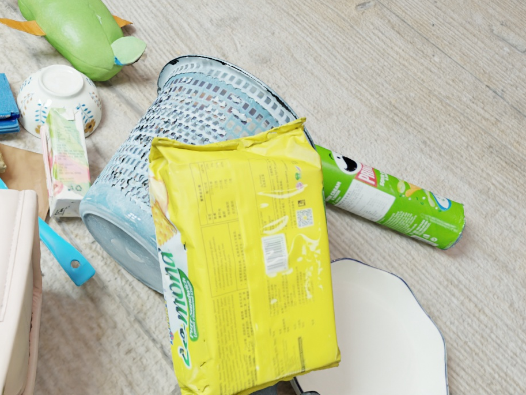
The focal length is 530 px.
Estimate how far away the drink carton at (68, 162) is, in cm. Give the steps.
Opposite edges: (59, 107), (72, 217)
Real size parallel to the image plane ~ 13.0 cm
Size in pixels = sqrt((72 - 59)**2 + (217 - 107)**2) = 111 px
Distance from the camera = focal length * real size / size in pixels = 530 * 13.0 / 111 = 62.1 cm
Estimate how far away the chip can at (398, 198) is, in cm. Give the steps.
Opposite edges: (323, 174), (463, 231)
Real size parallel to the image plane ~ 20.6 cm
Size in pixels = sqrt((463 - 323)**2 + (231 - 174)**2) = 151 px
Distance from the camera = focal length * real size / size in pixels = 530 * 20.6 / 151 = 72.3 cm
